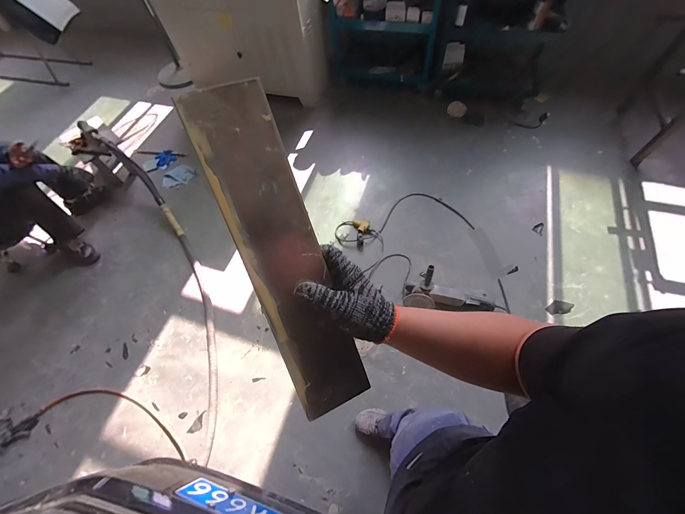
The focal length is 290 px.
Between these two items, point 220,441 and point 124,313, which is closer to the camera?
point 220,441

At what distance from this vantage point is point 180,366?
1351mm

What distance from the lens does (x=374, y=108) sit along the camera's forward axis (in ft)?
6.871

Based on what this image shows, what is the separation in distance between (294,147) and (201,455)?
179.1 cm

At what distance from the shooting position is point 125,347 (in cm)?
139.7

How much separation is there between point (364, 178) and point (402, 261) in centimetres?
62.8

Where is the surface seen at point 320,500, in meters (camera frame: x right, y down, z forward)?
(-0.082, 0.920, 1.096)

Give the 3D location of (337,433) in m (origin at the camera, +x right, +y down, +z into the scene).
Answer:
(-0.019, 0.715, 1.177)

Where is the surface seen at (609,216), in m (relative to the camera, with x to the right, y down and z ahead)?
(1.388, -0.208, 1.506)

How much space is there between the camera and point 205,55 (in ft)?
7.148

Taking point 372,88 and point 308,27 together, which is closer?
point 308,27

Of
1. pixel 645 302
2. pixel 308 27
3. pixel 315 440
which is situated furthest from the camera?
pixel 308 27

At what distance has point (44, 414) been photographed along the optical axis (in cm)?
128.4

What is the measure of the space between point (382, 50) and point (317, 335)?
7.491 ft

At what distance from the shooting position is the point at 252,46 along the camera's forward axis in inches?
76.37

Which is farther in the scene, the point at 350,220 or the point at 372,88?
the point at 372,88

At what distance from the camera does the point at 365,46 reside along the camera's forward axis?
6.709ft

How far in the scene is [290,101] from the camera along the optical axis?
2.157 metres

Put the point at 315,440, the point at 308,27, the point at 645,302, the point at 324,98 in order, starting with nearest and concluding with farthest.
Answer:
the point at 315,440 → the point at 645,302 → the point at 308,27 → the point at 324,98

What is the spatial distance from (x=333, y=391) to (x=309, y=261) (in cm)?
17.0

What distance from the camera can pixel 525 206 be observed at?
5.224 ft

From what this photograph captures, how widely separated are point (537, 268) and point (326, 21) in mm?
2101

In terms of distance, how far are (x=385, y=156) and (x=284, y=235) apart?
6.421 ft
